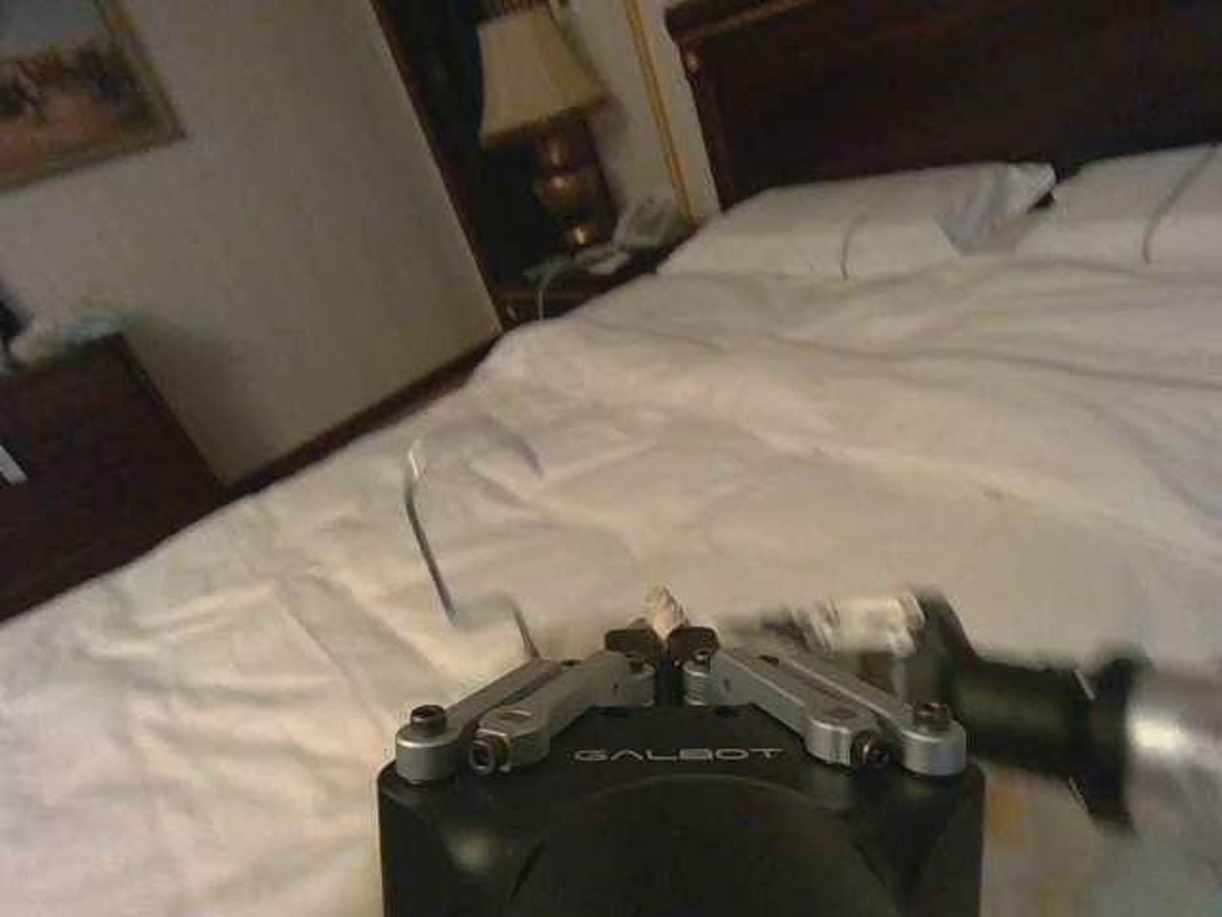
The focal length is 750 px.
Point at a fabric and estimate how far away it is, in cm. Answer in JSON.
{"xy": [888, 224], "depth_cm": 156.6}
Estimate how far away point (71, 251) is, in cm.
278.3
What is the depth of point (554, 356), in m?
1.599
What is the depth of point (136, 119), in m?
2.829
